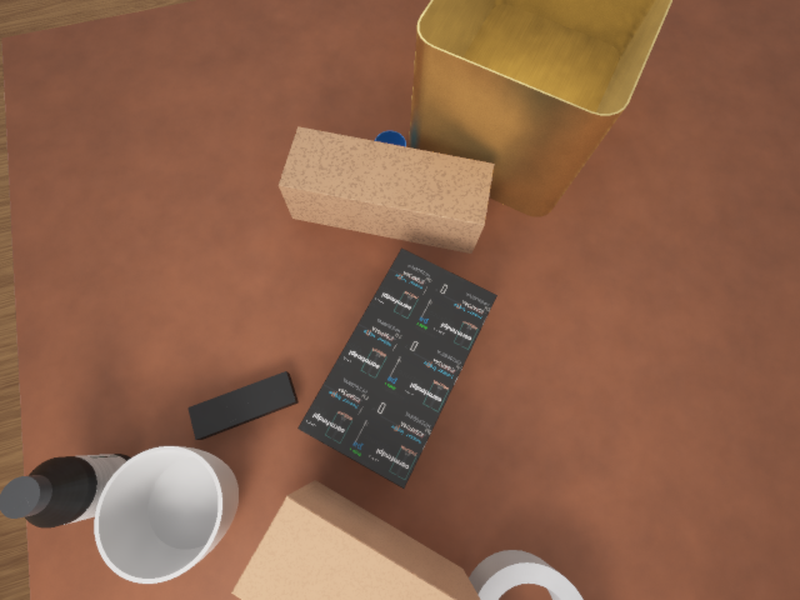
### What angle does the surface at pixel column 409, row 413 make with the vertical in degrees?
90°

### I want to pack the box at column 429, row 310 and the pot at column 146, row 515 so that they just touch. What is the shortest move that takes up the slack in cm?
8 cm

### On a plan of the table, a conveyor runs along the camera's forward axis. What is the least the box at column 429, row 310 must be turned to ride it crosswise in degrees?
62°

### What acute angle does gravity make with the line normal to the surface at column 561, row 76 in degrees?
0°

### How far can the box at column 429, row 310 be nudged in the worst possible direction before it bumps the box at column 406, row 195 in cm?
4 cm

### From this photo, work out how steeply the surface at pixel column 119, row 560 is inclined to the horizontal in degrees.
87°

